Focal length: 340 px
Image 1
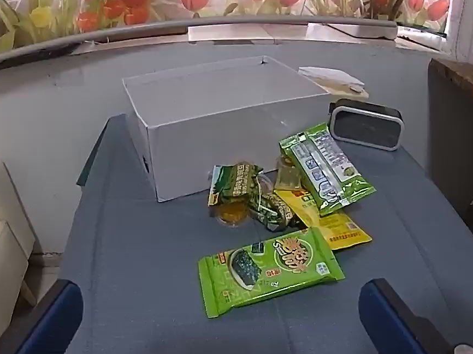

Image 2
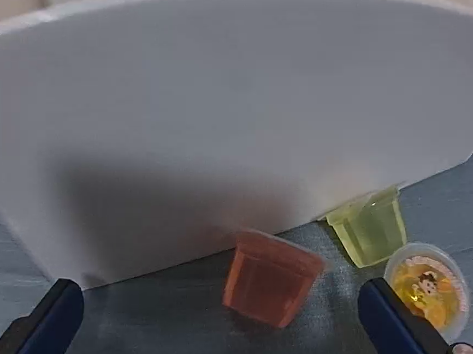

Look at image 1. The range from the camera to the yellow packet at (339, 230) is 401 mm.
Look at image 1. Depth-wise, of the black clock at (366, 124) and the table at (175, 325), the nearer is the table.
